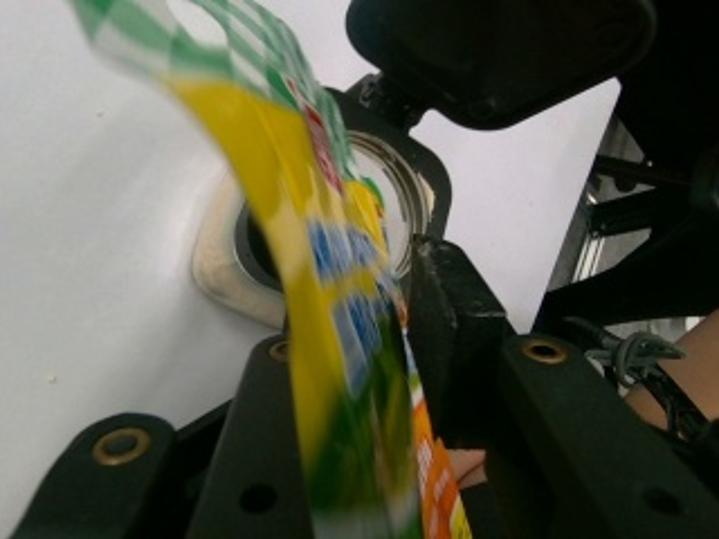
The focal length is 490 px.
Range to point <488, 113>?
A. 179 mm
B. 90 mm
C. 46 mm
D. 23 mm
A.
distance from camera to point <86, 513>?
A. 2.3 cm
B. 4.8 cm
B.
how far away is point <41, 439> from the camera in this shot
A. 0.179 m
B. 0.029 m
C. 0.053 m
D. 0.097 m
A.
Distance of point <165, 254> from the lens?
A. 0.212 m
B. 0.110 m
A.
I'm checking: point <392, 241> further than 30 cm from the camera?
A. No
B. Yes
A.
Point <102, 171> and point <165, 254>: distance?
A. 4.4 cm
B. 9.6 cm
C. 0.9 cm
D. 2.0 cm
A.
